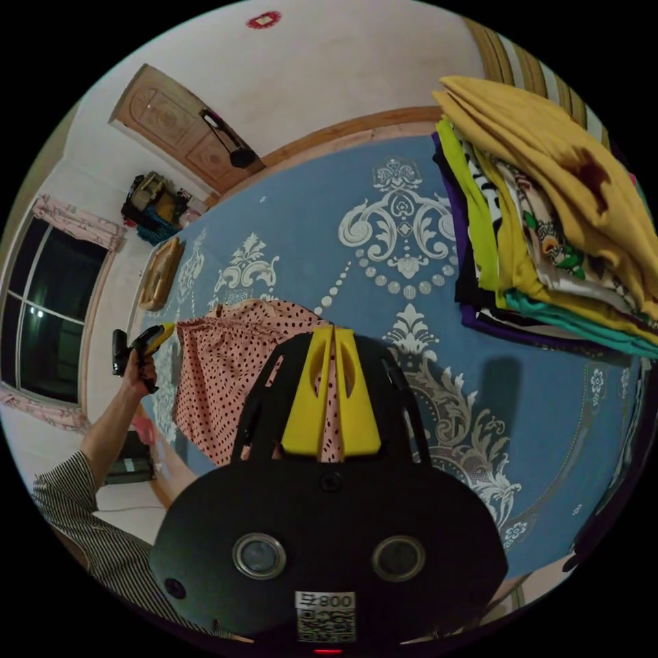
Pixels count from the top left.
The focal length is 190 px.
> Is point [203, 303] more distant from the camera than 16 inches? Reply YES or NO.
YES
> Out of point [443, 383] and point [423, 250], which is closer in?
Looks like point [443, 383].
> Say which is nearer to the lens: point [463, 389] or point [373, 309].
The closer one is point [463, 389].
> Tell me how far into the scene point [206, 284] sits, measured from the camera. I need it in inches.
Its depth is about 23.3 inches.
